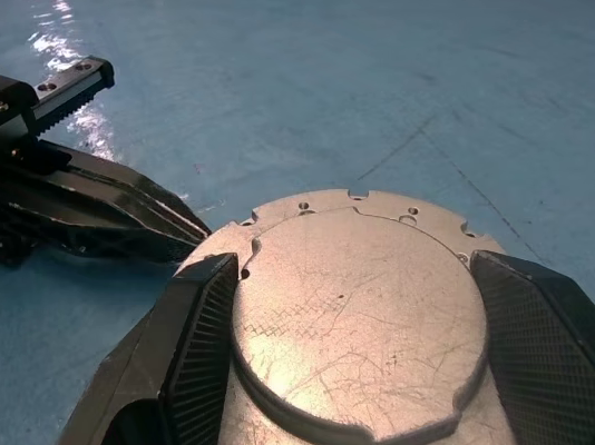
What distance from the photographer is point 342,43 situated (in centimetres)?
29.3

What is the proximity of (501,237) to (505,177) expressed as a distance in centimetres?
3.8

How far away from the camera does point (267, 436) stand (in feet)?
0.264

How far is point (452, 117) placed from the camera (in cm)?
22.4

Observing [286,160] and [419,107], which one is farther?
[419,107]

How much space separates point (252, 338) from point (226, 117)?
0.538 ft

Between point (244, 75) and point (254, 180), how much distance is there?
0.102 meters

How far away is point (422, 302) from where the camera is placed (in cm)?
9.4

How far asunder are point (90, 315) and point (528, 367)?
0.423 feet

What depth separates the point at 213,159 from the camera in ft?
0.673

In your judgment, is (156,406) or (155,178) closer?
(156,406)

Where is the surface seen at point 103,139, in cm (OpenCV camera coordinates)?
(-9.7, -4.2, 22.0)

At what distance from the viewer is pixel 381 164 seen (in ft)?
0.652

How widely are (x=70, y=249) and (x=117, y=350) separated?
0.093 meters

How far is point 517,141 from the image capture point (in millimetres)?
208

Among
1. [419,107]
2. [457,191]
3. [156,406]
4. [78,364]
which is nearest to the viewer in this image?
[156,406]

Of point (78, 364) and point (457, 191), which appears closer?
point (78, 364)

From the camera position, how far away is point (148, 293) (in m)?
0.151

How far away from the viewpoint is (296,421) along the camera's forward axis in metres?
0.080

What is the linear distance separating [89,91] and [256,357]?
0.141m

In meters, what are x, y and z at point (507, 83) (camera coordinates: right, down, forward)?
(0.120, -0.080, 0.248)

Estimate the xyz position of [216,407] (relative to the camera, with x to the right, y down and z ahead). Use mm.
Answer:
(-15, 34, 81)

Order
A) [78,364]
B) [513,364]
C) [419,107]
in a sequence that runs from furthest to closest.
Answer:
[419,107]
[78,364]
[513,364]
